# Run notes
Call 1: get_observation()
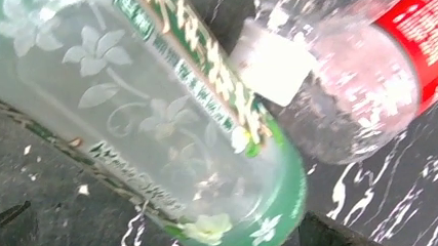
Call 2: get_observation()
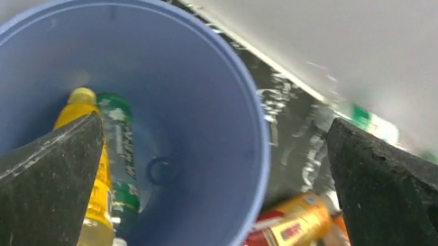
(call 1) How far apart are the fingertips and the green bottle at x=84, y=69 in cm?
roughly 6.6 cm
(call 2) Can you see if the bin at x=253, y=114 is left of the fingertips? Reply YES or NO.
NO
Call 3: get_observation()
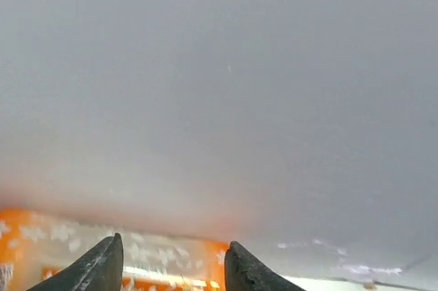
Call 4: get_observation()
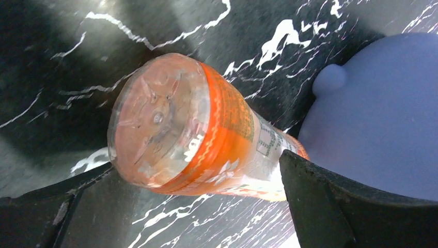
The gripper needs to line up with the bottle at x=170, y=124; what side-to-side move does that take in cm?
left 1.7 cm
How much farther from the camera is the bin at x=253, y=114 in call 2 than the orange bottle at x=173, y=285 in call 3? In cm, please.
13.2 cm
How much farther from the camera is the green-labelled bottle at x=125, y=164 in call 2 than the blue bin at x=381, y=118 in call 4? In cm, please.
26.2 cm
